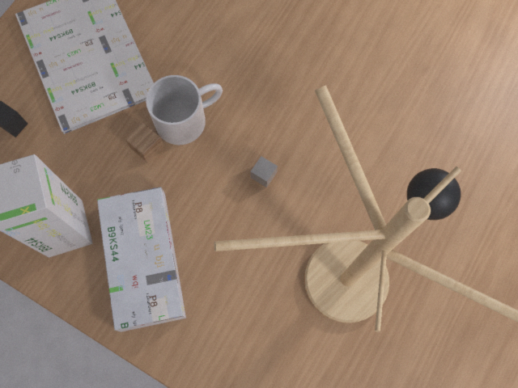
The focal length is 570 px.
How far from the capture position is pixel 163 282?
2.574 ft

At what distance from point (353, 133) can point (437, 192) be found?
1.121ft

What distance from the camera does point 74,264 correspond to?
2.724ft

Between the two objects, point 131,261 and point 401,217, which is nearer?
point 401,217

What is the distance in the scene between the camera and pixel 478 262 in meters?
0.835

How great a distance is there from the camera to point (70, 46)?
3.038 ft

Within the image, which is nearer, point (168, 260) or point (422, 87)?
point (168, 260)

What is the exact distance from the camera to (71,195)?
0.799 metres

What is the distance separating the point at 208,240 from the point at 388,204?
27.4cm

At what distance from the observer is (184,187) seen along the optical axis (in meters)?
0.866

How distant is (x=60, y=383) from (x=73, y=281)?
889mm

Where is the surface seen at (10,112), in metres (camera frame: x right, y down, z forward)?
(-0.371, -0.122, 0.855)

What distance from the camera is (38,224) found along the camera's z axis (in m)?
0.694

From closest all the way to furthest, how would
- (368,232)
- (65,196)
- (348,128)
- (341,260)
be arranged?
1. (368,232)
2. (65,196)
3. (341,260)
4. (348,128)

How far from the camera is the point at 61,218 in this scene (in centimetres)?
70.6

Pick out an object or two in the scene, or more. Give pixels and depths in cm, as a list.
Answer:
- cube [145, 142]: 84.7 cm

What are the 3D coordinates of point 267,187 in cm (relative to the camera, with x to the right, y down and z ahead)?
(1.3, -1.0, 86.7)

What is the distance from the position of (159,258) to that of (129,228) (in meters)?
0.062
